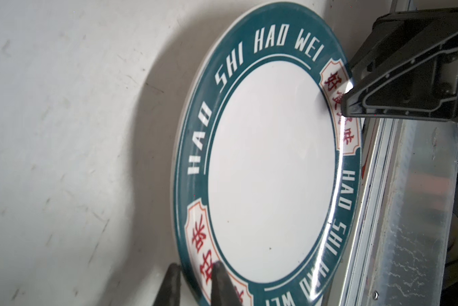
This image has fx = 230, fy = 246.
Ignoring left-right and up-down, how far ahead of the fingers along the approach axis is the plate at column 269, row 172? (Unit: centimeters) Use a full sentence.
Along where the gripper points, the separation between its tips and the plate at column 269, row 172 is 5.2 centimeters.
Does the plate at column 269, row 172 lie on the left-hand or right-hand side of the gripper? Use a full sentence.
Aligning the TCP with the plate at column 269, row 172 requires a shift to the right.
